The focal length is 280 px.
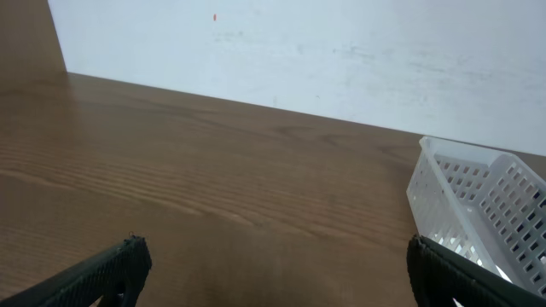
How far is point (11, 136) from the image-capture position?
1.323ft

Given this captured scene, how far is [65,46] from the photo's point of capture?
0.60m

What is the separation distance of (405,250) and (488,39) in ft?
1.40

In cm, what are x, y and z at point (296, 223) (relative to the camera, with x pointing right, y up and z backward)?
(2.5, -8.4, -33.5)

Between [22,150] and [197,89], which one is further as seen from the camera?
[197,89]

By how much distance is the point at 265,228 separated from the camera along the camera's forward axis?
32.2cm

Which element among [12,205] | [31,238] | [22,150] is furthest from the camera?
[22,150]

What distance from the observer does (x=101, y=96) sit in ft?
1.82

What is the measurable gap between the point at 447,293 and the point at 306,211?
0.28m

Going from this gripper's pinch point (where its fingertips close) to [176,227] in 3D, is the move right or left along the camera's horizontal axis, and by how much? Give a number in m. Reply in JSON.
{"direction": "left", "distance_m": 0.109}

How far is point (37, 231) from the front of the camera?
27.6 cm

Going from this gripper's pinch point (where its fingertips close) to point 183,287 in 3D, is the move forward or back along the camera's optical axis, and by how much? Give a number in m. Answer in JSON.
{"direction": "forward", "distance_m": 0.153}

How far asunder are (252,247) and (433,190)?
0.22m

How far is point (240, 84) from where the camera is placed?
599 millimetres

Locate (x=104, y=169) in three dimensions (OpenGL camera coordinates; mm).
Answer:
(-230, -20, -370)

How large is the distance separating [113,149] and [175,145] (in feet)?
0.29

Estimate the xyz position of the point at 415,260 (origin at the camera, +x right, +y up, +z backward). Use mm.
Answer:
(46, -35, -90)

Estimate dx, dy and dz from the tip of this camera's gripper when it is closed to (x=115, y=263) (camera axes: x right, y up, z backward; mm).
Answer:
(-44, 3, 18)

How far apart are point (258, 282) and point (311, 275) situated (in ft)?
0.18

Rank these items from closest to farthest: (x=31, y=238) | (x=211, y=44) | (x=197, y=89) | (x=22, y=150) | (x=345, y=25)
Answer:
(x=31, y=238) → (x=22, y=150) → (x=345, y=25) → (x=211, y=44) → (x=197, y=89)

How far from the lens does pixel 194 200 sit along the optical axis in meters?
0.34

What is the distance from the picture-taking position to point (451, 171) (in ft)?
1.28

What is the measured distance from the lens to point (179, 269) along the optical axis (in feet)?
0.86

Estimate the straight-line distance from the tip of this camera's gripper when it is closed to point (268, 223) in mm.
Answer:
239

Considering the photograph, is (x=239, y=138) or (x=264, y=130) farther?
(x=264, y=130)

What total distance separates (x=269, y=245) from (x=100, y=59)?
0.58m

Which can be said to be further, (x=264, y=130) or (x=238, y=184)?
(x=264, y=130)
